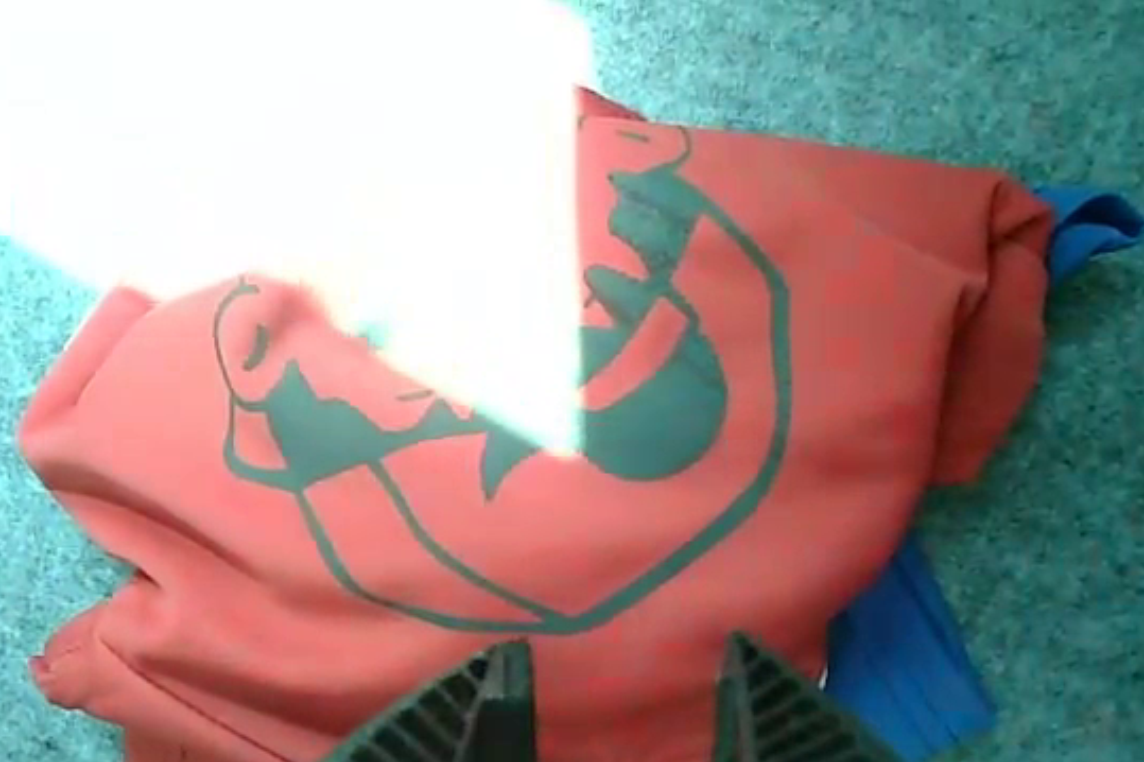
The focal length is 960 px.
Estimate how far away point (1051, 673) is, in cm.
24.4
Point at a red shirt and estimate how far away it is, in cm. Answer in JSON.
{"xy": [546, 529], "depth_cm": 20.4}
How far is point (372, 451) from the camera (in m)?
0.211
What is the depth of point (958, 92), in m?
0.244
